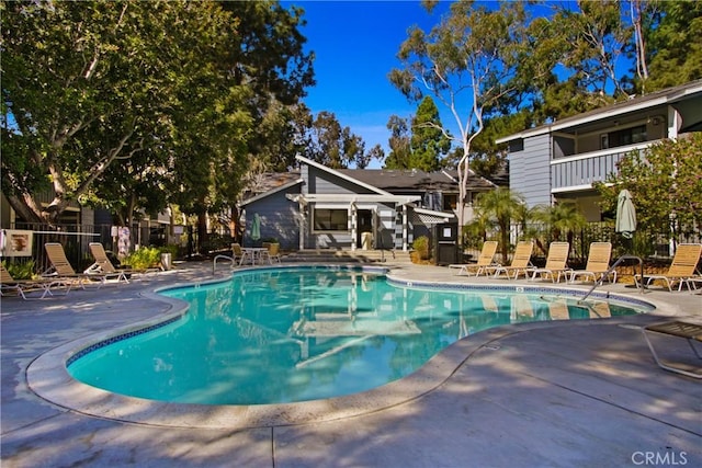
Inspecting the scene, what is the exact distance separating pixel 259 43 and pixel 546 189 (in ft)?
61.6

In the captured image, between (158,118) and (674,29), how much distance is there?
31.4m

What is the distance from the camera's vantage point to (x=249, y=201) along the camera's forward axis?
24.6m

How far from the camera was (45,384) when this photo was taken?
13.2 feet

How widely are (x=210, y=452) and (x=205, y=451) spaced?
0.12 feet

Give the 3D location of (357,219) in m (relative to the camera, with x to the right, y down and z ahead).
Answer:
(0.36, -0.85, 25.12)

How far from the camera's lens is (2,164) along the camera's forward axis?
1119 cm

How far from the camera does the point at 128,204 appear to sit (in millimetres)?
18953

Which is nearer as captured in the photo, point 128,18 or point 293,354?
point 293,354

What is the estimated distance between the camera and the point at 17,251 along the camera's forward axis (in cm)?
987

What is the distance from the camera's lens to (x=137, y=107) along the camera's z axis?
48.1 feet

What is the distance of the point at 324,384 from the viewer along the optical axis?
5.15m

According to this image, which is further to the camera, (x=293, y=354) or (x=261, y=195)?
(x=261, y=195)

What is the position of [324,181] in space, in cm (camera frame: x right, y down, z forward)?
(-161, -315, 2517)

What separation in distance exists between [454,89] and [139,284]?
23.1m

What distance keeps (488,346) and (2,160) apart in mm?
12130

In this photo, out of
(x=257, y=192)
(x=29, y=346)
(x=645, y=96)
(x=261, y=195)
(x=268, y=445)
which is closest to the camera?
(x=268, y=445)

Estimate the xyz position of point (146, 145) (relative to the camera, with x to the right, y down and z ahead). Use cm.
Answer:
(-769, -334, 1580)

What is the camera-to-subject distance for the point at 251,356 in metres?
6.32

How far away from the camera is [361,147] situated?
53531mm

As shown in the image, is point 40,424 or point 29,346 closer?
point 40,424

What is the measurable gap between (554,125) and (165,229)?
2639cm

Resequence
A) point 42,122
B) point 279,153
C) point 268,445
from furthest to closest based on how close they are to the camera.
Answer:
point 279,153
point 42,122
point 268,445
